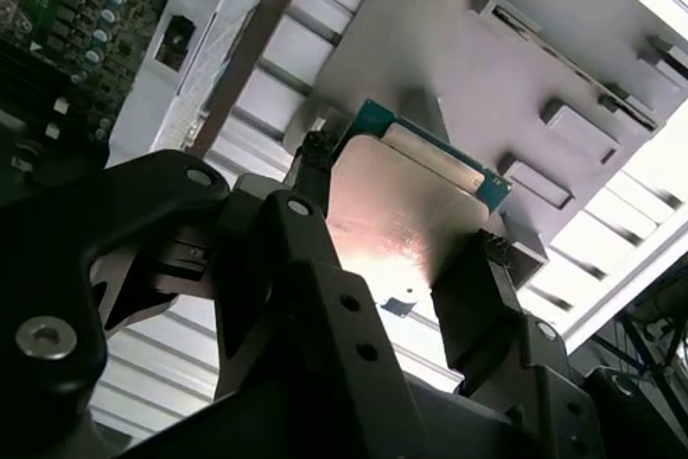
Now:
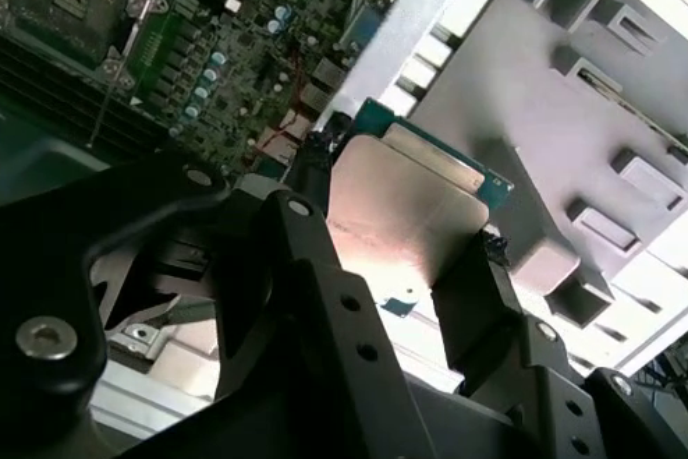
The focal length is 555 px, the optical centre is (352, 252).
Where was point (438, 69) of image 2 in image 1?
[351, 12]
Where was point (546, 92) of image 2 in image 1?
[466, 37]
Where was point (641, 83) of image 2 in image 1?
[565, 25]
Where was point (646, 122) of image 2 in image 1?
[571, 67]
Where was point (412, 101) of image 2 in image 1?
[329, 48]
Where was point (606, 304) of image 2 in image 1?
[539, 265]
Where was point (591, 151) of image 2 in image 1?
[518, 101]
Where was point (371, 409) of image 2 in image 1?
on the gripper
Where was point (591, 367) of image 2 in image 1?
hidden
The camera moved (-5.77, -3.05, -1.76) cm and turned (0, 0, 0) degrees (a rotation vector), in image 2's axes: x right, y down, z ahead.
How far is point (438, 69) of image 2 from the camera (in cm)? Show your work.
Match in image 1: (351, 12)
Lens distortion: small
With the camera's turn undone = (351, 12) rotated by (0, 0, 0) degrees = (351, 12)
Shift in x = 351 - 438 = -87 px
Pixels from centre = 351 - 352 = -1 px
Depth = (focal length × move right - pixels from centre × move ahead) / shift = (555 × (-5.77) - (-1) × (-1.76)) / (-87) = (-3202.35 - 1.76) / (-87) = -3204.11 / (-87) = 36.8 cm
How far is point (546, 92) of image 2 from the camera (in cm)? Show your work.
Match in image 1: (466, 37)
Lens distortion: small
With the camera's turn undone = (466, 37) rotated by (0, 0, 0) degrees = (466, 37)
Shift in x = 466 - 546 = -80 px
Pixels from centre = 466 - 352 = 114 px
Depth = (focal length × move right - pixels from centre × move ahead) / shift = (555 × (-5.77) - 114 × (-1.76)) / (-80) = (-3202.35 - (-200.64)) / (-80) = -3001.71 / (-80) = 37.5 cm
